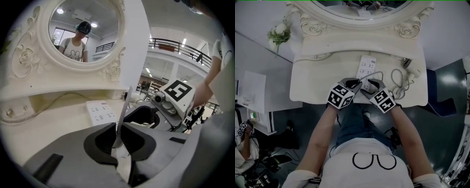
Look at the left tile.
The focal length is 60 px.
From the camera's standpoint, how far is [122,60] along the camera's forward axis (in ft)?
1.458

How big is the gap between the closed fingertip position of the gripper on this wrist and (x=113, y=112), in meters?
0.095

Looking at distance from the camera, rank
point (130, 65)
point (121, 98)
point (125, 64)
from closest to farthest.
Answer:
point (121, 98) < point (125, 64) < point (130, 65)

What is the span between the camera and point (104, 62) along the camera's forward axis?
0.323 m

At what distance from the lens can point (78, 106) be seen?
21.1cm

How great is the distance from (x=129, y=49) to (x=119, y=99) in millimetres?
498

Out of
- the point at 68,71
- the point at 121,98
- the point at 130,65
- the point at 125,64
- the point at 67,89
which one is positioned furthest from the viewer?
the point at 130,65

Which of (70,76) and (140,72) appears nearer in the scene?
(70,76)

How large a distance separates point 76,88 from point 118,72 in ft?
1.237

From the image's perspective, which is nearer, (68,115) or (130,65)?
(68,115)

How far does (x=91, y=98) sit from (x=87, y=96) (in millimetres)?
26

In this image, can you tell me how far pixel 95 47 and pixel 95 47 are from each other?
0.085m

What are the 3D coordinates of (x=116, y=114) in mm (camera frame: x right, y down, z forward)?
(-8, 74, 190)

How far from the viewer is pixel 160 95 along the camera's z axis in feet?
0.384

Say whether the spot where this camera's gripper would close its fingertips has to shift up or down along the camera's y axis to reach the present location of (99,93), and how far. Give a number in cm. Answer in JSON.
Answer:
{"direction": "up", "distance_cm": 5.5}

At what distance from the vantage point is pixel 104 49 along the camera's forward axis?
3.769 metres

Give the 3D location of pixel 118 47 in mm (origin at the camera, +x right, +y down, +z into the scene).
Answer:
(6, -358, 355)

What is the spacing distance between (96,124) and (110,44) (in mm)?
5120

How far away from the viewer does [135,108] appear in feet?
0.524

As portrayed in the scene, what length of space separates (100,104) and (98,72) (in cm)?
21.8

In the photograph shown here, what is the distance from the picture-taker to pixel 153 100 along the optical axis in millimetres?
142

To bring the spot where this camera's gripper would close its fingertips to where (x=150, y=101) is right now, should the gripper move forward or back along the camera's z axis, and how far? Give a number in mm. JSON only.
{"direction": "forward", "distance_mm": 46}

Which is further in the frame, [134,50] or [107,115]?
[134,50]

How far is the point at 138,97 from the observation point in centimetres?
41.5

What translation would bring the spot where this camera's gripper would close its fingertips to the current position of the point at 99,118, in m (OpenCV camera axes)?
(-0.063, 0.019, 0.045)

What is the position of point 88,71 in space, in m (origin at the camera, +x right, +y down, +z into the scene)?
(-0.162, -0.125, 0.272)

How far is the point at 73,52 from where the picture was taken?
1.780ft
